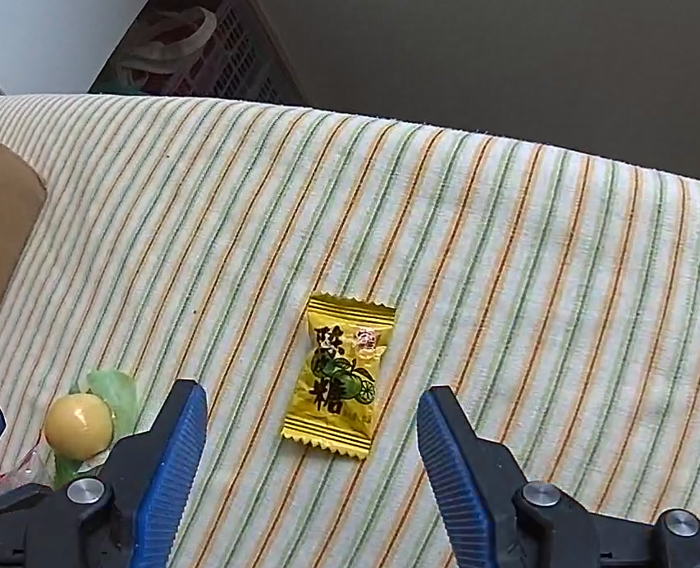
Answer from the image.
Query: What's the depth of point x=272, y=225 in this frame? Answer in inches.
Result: 7.1 inches, roughly.
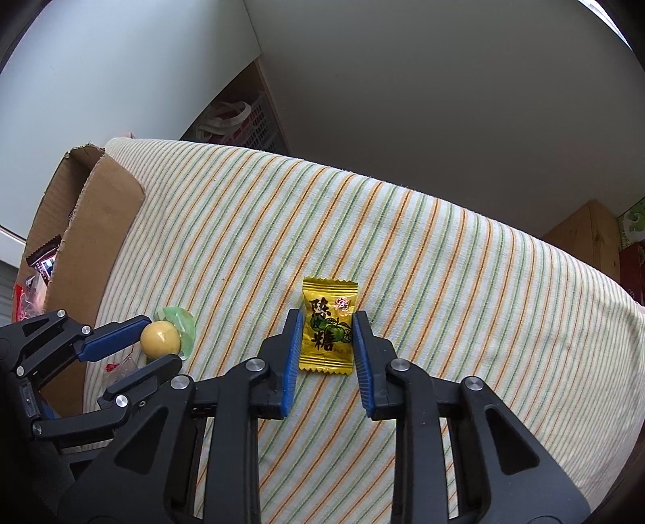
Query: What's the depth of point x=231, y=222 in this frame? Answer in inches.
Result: 5.9 inches, roughly.
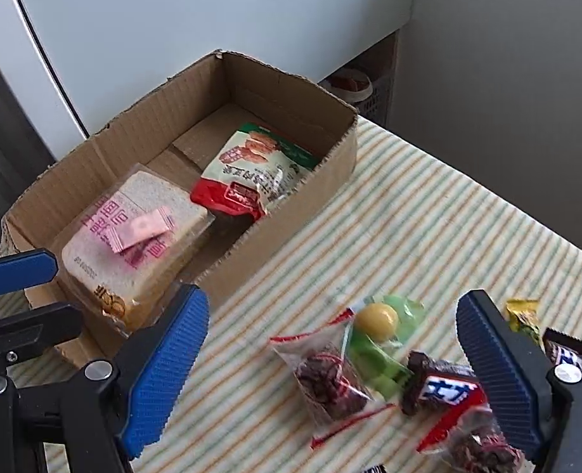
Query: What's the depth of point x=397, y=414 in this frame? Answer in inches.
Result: 8.7 inches, roughly.
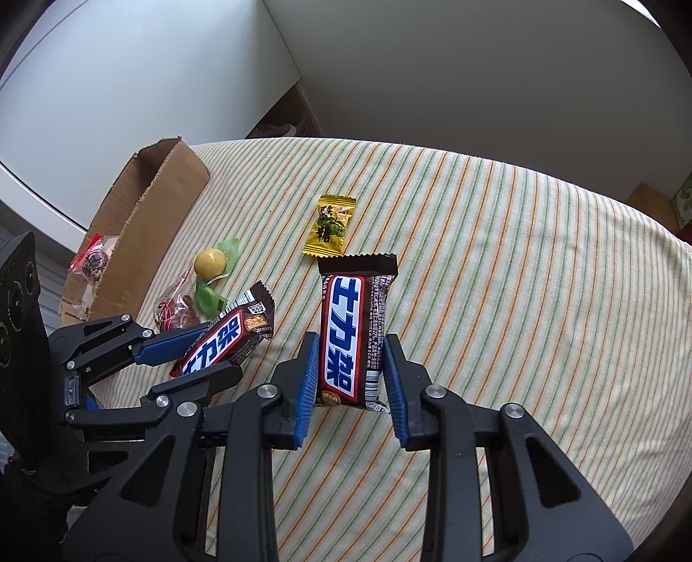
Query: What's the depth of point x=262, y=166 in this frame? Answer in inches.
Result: 9.3 inches, roughly.
